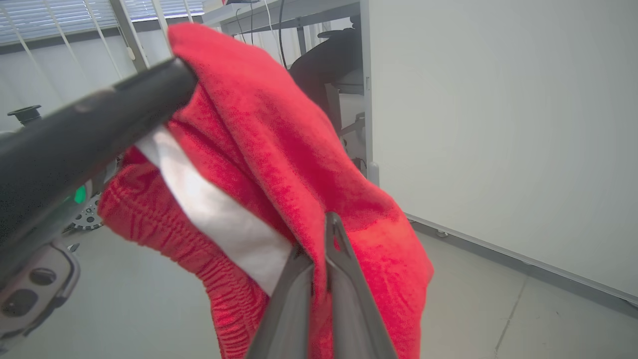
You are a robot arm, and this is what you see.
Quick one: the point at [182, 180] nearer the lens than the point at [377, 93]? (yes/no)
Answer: yes
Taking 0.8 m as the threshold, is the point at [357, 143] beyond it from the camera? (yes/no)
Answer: yes
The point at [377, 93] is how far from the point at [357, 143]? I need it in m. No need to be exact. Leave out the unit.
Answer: 0.97
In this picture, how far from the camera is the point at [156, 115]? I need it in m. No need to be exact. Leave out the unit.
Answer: 0.07
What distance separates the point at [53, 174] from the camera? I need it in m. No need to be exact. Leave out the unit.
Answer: 0.06
